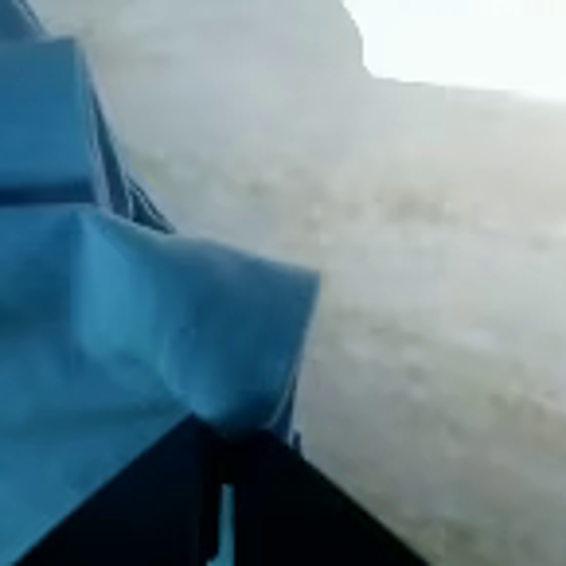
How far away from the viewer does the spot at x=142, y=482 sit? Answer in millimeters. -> About 126 millimeters.
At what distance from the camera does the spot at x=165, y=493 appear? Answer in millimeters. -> About 123 millimeters.
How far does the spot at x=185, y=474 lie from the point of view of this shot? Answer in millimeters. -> About 131 millimeters.
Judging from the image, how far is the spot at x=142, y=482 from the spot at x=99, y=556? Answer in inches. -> About 0.9 inches.
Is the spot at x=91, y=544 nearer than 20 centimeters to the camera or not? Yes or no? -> Yes.
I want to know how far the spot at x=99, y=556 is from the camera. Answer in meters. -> About 0.103 meters.
